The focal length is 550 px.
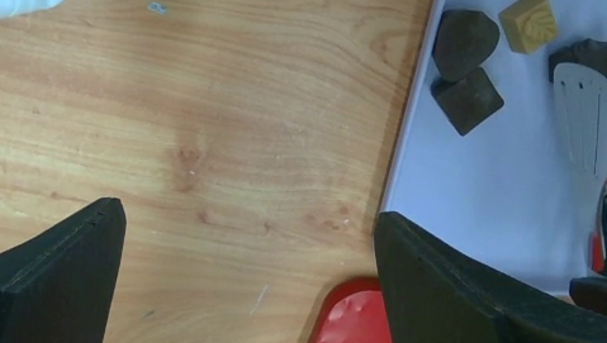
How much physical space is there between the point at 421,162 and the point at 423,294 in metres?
0.202

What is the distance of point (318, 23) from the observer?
0.262 m

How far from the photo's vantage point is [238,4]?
0.250 metres

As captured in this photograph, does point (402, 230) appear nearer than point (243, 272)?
Yes

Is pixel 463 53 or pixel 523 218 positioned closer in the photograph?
pixel 463 53

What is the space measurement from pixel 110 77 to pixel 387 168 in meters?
0.154

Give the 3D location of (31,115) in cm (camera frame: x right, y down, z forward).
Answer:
(-12.9, -2.6, 24.6)

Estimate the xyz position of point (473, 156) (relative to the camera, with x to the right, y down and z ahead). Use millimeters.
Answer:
(93, -9, 314)

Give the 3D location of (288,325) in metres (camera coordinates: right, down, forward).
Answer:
(-0.010, 0.094, 0.336)

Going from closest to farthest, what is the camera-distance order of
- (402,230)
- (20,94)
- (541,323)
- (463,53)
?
1. (541,323)
2. (402,230)
3. (20,94)
4. (463,53)

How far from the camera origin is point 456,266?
4.08 inches

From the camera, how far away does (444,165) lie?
1.022 feet

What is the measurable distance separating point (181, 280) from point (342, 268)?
3.70 inches

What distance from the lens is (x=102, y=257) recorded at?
0.414 ft

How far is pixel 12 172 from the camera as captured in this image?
0.837ft

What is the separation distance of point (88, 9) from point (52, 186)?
0.297 feet

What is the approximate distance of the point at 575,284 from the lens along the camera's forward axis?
307 mm

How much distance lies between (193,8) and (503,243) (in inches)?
9.09

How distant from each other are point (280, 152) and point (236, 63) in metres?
0.053

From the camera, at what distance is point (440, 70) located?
0.268 m

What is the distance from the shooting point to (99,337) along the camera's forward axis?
12.9cm

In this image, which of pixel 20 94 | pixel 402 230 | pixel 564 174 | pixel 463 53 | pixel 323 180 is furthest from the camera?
pixel 564 174
